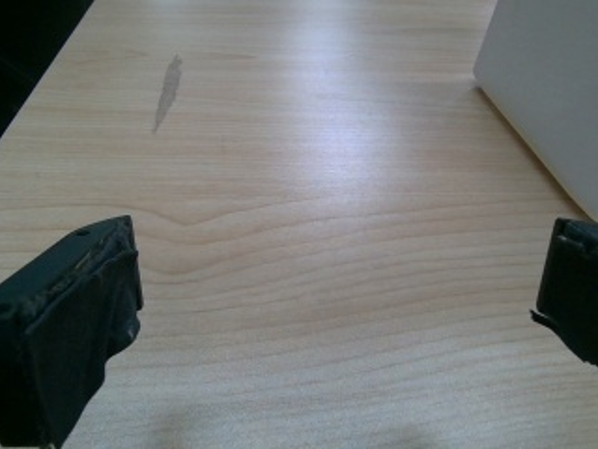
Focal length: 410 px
Pixel (x=498, y=81) sits 25 cm from the camera.
Pixel (x=159, y=315) and pixel (x=555, y=73) are 22 cm apart.
The camera sees pixel (x=101, y=186) at a depth of 17 cm.
The estimated depth of pixel (x=555, y=73) from the camera is 21 cm.
The distance from pixel (x=206, y=217) to pixel (x=498, y=81) is 20 cm.
Pixel (x=169, y=317) lies at a distance from pixel (x=101, y=186) of about 8 cm.
The camera's distance to pixel (x=148, y=131) is greater than its distance to pixel (x=169, y=317) by 7 cm.
In this image, the depth of pixel (x=206, y=217) is roughly 17 cm.
